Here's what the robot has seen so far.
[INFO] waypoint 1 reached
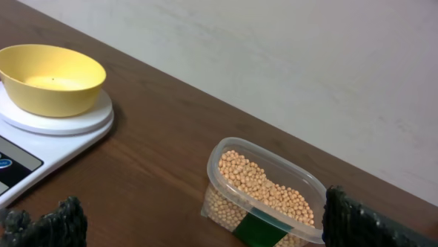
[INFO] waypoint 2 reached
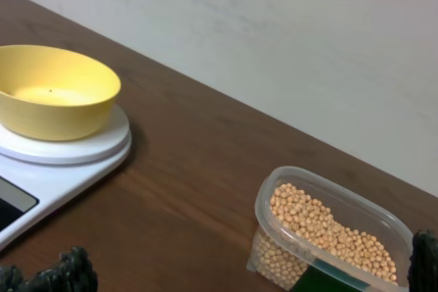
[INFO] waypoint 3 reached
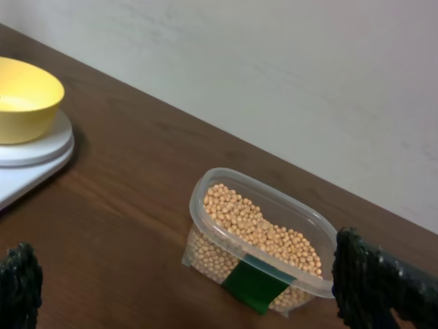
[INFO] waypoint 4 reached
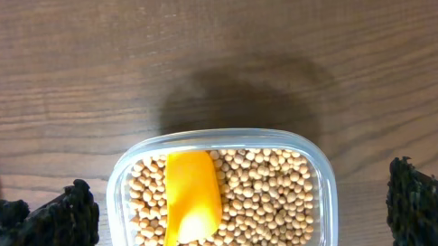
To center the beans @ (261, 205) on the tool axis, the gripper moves 0.023 m right and 0.100 m down.
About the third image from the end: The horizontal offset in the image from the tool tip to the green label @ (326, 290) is 0.068 m right.
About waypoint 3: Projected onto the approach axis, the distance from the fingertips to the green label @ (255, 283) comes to 0.124 m.
